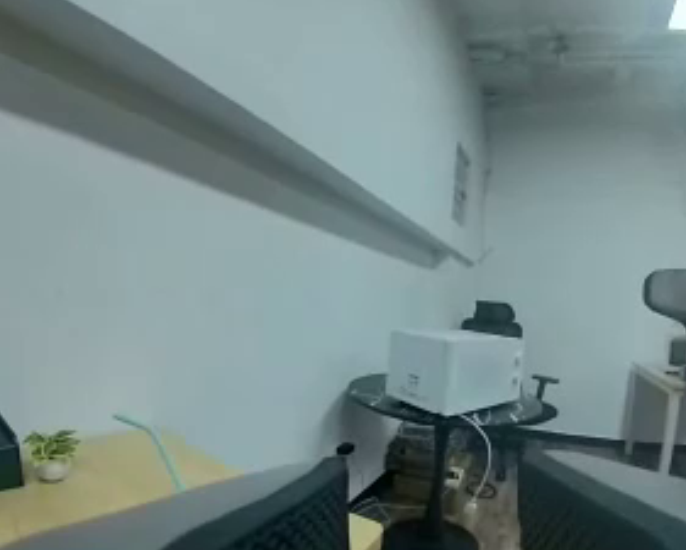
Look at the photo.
The distance from the camera to the spot at <264, 267> comes out to 1150 millimeters.
In this image, the depth of the spot at <513, 20> is roughly 2142 millimeters.
The spot at <157, 235> appears at a camera distance of 840 millimeters.
The segment joining the spot at <247, 45> and the spot at <482, 539> has a length of 2037 millimeters.
